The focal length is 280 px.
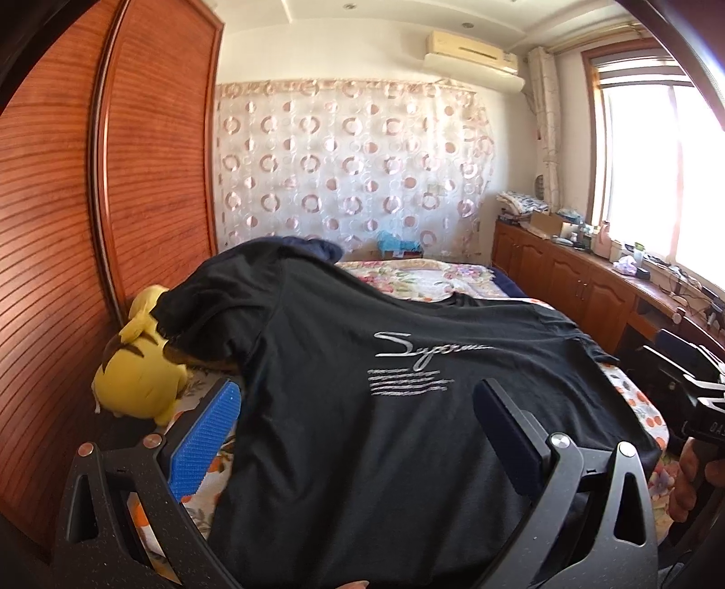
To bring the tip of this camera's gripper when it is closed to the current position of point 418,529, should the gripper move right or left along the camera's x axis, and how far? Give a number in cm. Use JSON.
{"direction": "right", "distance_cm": 4.8}

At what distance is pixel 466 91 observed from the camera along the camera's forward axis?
1.610 metres

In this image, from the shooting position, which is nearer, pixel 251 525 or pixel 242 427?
pixel 251 525

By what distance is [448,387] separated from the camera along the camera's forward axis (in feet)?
1.053

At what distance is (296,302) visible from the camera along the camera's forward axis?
1.145 feet

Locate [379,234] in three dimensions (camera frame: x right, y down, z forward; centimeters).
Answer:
(15.8, -55.5, 212.6)

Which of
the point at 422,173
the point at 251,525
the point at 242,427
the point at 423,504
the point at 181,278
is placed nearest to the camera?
the point at 251,525

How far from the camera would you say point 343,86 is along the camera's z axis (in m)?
1.595

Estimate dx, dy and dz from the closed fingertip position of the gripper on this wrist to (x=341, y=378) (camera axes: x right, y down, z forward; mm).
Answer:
(-20, 51, 194)

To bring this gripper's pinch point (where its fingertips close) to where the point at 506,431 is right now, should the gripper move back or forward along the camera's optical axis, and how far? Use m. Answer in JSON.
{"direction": "back", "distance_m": 0.053}

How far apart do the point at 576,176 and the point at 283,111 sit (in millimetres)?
2233

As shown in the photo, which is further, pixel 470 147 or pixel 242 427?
pixel 470 147

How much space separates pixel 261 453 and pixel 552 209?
232.7 centimetres

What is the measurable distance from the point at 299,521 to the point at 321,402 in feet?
0.455

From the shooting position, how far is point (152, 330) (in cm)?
51.7

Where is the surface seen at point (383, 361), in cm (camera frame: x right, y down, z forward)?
(3.2, 7.2, 35.5)

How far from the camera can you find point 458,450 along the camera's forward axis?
239mm

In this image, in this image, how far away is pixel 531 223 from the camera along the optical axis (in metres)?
1.673

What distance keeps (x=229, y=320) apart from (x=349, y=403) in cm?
15.7

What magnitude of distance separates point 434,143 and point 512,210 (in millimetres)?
781

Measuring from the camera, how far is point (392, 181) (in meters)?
1.951

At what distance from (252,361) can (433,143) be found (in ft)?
6.979

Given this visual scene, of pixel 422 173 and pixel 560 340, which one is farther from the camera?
pixel 422 173

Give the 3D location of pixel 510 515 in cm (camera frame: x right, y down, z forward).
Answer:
(13.1, 18.0, 16.3)

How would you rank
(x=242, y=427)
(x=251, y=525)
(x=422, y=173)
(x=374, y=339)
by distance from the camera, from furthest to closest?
1. (x=422, y=173)
2. (x=374, y=339)
3. (x=242, y=427)
4. (x=251, y=525)

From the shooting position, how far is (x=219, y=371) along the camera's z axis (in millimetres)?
319

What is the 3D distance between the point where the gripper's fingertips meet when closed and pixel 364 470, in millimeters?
146
